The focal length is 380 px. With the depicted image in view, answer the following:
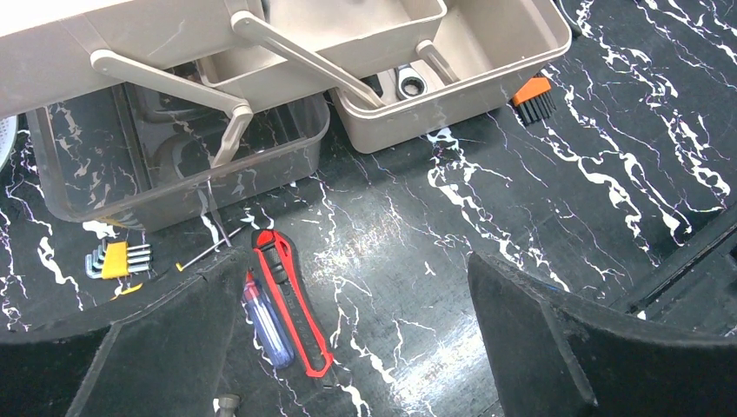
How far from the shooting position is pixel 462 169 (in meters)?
0.405

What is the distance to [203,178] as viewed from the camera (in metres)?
0.280

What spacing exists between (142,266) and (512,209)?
1.225 feet

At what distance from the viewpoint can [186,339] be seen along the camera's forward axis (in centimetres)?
10.0

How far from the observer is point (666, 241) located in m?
0.391

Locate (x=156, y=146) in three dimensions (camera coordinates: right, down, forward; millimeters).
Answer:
(-218, -70, 396)

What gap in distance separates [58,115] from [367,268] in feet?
1.216

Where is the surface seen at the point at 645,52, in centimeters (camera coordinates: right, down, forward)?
(35.2, -19.8, 46.1)

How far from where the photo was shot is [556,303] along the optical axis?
0.295 ft

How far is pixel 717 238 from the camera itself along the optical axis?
395 mm

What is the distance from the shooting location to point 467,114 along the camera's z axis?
0.388m

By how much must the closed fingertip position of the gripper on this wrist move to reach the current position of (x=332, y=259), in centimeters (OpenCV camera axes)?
(-2.6, 2.9, 22.1)

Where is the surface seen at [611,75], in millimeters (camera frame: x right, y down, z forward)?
(302, -166, 449)

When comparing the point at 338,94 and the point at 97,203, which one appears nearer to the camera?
the point at 338,94

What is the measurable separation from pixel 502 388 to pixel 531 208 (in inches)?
12.45

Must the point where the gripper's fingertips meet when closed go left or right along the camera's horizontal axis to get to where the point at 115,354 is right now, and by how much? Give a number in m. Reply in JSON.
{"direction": "left", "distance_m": 0.045}

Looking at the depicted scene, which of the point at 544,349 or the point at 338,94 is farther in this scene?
the point at 338,94

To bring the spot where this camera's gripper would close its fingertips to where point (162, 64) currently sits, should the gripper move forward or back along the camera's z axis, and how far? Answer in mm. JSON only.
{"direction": "forward", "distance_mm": 53}

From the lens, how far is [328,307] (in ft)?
1.171

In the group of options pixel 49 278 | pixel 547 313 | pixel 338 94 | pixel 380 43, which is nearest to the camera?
pixel 547 313

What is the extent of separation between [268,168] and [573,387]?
0.273 m

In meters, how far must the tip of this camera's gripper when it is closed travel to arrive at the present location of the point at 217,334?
0.057

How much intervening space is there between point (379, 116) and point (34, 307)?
0.360 metres

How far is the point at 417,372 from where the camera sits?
344 millimetres

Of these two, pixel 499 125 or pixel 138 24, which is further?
pixel 499 125

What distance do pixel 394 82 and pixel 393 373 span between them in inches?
12.11

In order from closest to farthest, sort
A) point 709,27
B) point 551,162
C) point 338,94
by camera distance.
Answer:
point 338,94
point 551,162
point 709,27
